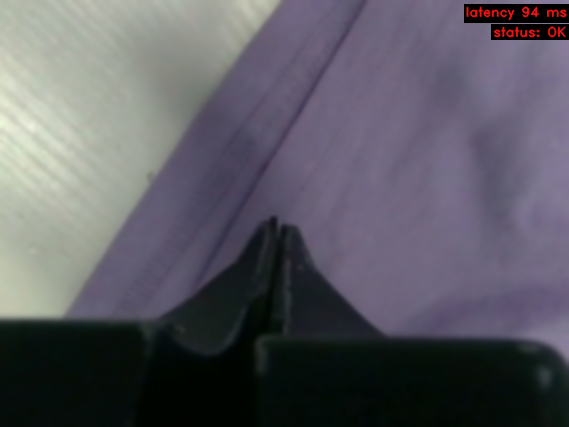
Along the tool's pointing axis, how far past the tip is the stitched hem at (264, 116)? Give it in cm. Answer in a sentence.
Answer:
In the gripper's forward direction, the gap from the tips to the stitched hem at (264, 116) measures 2.6 cm.
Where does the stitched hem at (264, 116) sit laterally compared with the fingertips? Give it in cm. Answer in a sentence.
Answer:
Relative to the jaws, the side-to-side position of the stitched hem at (264, 116) is 0.5 cm to the left.
